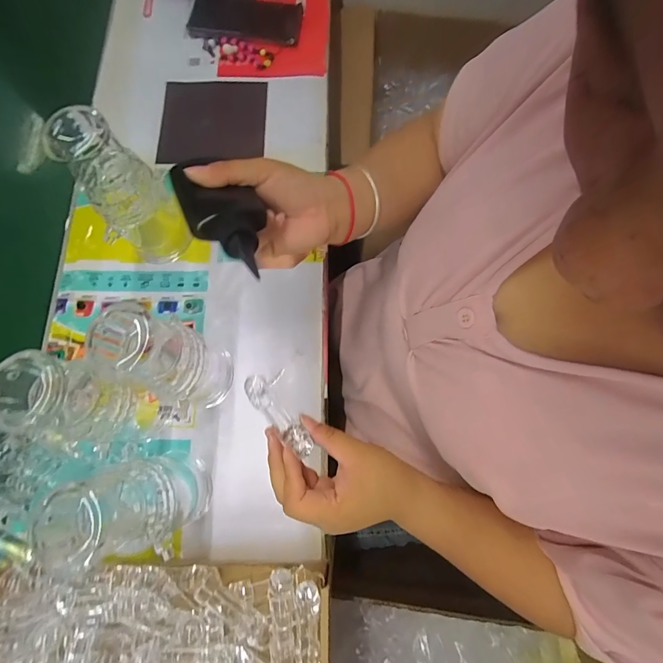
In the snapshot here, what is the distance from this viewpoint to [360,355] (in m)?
0.485

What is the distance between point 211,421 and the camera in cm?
41.6

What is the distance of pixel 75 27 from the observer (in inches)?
26.08

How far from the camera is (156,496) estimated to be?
11.52 inches

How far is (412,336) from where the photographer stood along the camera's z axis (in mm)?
334

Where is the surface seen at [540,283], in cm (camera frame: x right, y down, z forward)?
(13.9, -3.2, 24.4)

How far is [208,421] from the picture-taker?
16.35 inches

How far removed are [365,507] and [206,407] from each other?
0.220 meters

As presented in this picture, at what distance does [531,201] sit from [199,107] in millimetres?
492

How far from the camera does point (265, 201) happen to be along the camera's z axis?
0.965ft

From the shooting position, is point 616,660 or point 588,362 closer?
point 588,362

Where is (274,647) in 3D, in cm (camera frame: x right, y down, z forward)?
(-5.0, 28.1, 32.7)

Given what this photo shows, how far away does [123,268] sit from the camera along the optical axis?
459mm

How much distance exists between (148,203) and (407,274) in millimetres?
272

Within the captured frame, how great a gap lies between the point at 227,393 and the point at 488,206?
32.4 cm

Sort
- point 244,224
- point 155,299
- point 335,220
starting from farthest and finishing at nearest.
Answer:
point 155,299, point 335,220, point 244,224

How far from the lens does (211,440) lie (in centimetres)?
41.2

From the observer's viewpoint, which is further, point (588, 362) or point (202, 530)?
point (202, 530)

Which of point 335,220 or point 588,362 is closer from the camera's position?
point 588,362

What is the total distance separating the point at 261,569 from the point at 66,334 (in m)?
0.346

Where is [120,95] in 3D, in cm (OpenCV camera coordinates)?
(-29.6, -33.1, 51.7)

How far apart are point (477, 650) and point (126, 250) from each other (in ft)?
2.459

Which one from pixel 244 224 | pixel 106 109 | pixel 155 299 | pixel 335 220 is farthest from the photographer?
pixel 106 109
